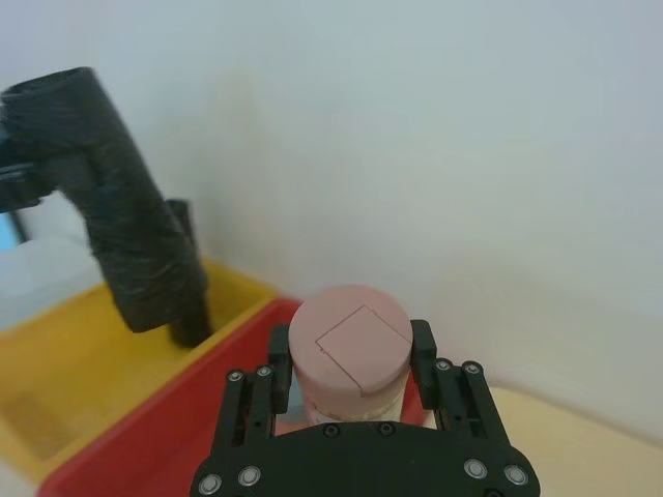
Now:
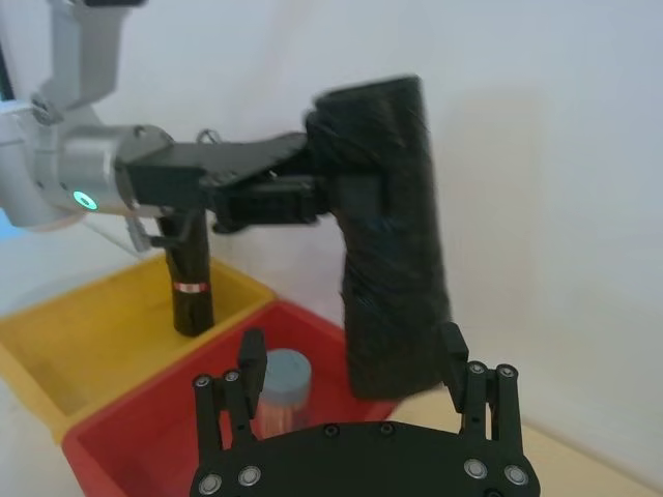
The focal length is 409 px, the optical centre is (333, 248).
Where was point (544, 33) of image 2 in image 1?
out of view
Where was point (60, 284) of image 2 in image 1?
[41, 304]
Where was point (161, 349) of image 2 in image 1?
[156, 365]
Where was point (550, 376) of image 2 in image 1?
[615, 354]
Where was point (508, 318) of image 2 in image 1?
[557, 291]
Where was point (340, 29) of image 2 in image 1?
out of view
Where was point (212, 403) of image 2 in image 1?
on the gripper
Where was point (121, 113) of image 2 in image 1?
hidden
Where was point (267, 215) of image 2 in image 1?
moved
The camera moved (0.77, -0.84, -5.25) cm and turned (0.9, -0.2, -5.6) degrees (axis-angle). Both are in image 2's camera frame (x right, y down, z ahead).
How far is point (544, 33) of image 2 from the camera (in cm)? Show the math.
In image 1: out of view, so can't triangulate
Depth ≈ 23.6 cm
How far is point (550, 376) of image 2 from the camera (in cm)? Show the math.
In image 1: (615, 354)
Lens distortion: small
Corrected for the turn = (615, 354) rotated by (-0.9, 0.2, 5.6) degrees = (606, 388)
Shift in x = 606 − 550 = 56 px
Pixels from centre = 606 − 333 = 273 px
Depth = (focal length × move right − pixels from centre × move ahead) ÷ shift = (409 × 0.77 − 273 × (-5.25)) ÷ 56 = (314.93 − (-1433.25)) ÷ 56 = 1748.18 ÷ 56 = 31.2 cm
